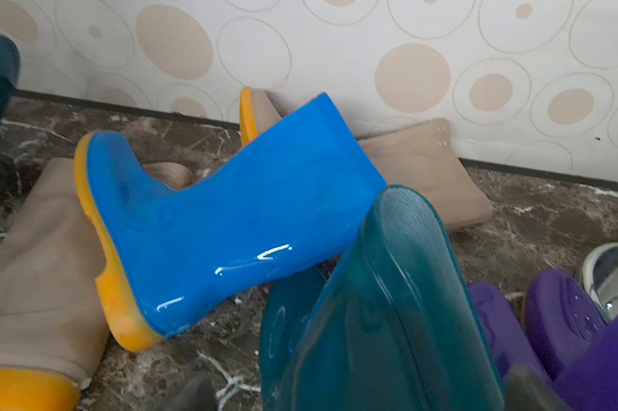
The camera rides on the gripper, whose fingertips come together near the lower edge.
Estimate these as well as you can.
Q1. From the jaws, how far left or right is the orange sole near (15, 403)?
A1. left by 257 millimetres

Q2. Would the hand remain short of the blue boot near (219, 237) following a 97 millimetres forward move along its axis? True or false?
A2. true

Q3. Should the hand be moved left or right to match up with the blue boot near (219, 237)?
A3. left

Q4. Along the direction of approach, how far does the orange sole near (15, 403) lie ahead of the tips?
A4. 116 millimetres

